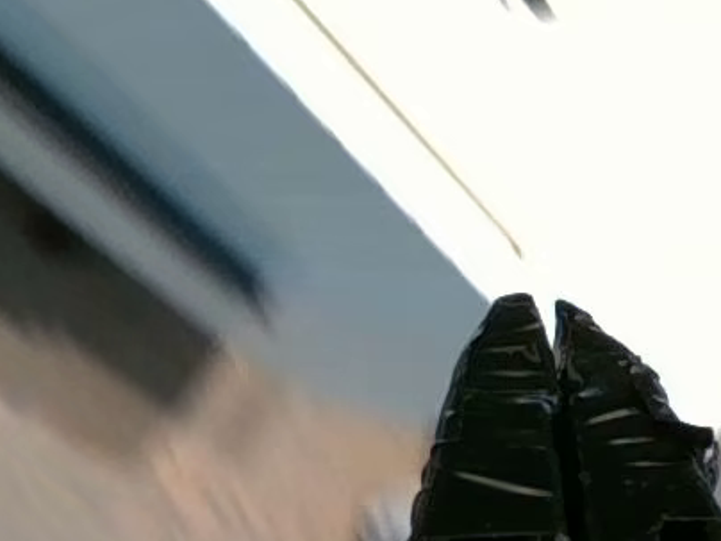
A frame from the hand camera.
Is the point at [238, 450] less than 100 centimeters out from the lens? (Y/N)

Y

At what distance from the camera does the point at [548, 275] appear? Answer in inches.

17.1

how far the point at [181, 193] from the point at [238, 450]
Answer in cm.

39.8

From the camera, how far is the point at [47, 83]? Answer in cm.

45.7

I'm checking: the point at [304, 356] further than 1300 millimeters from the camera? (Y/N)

N

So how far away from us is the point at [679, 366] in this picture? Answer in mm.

491

